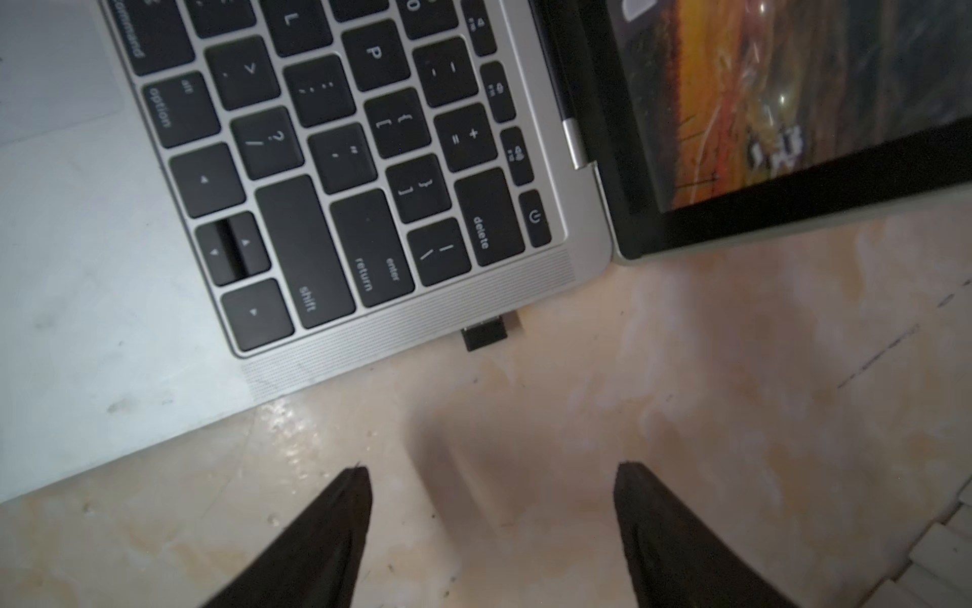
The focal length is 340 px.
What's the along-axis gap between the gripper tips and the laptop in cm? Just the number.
4.0
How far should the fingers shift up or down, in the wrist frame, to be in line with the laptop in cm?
7.2 up
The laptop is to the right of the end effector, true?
no
